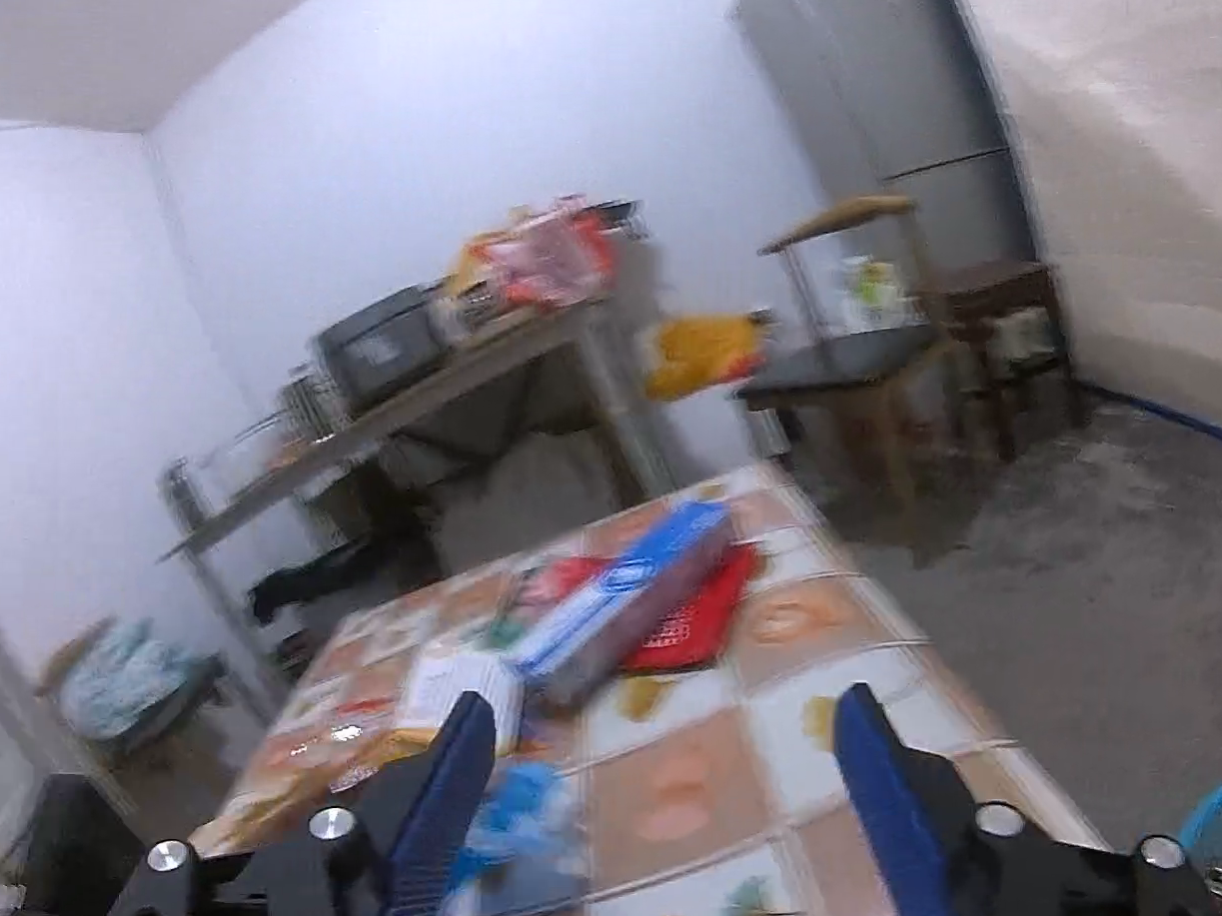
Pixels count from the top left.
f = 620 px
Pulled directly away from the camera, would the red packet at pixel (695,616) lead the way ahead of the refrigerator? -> no
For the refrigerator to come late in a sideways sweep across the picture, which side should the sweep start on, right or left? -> left
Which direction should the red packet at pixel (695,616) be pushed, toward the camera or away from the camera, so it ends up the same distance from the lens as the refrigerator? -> away from the camera
